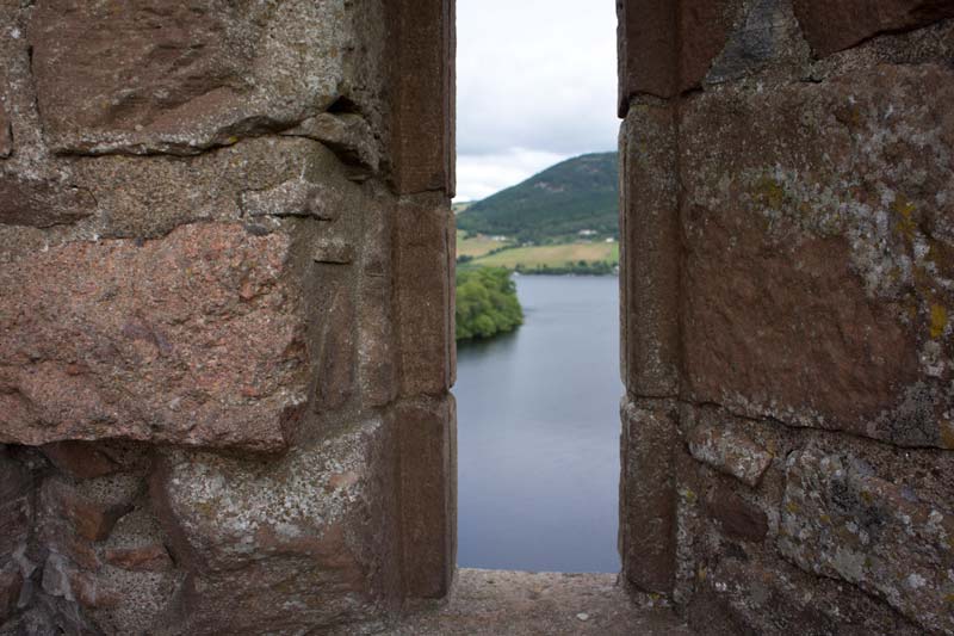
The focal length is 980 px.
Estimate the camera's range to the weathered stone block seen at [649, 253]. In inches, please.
57 inches
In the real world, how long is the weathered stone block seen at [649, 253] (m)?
0.43 meters
